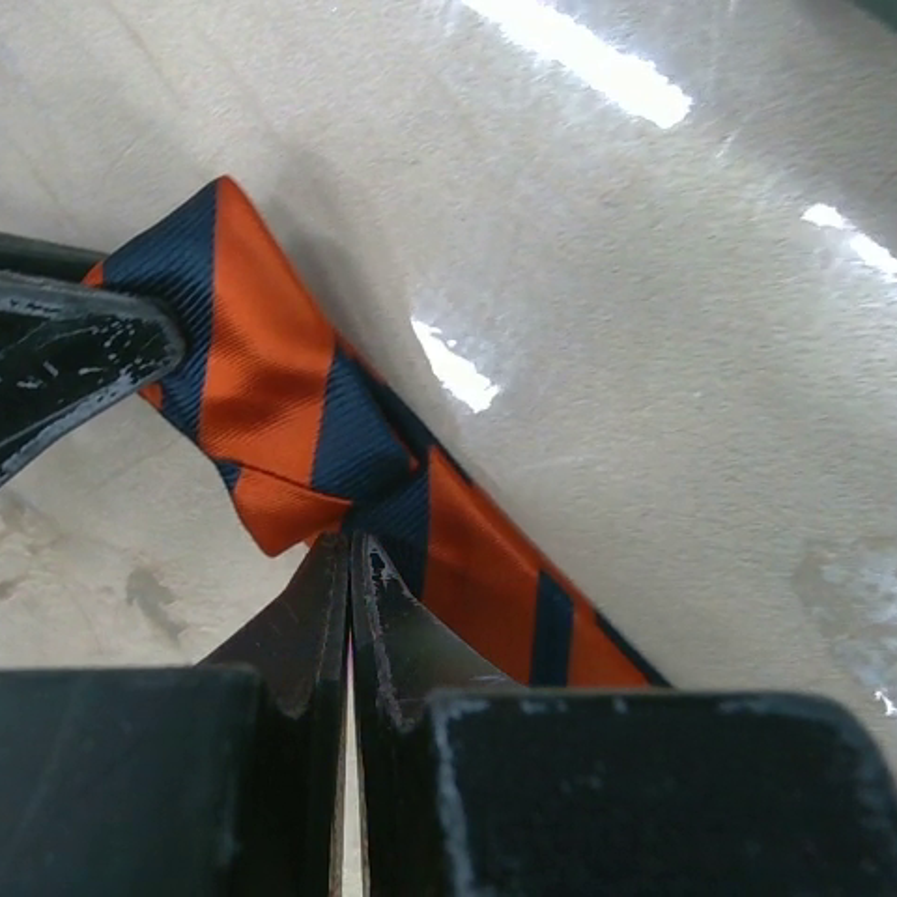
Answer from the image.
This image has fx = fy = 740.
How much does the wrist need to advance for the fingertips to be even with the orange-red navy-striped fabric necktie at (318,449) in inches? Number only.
0.3
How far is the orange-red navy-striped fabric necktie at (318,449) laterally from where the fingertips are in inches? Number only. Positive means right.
-0.2
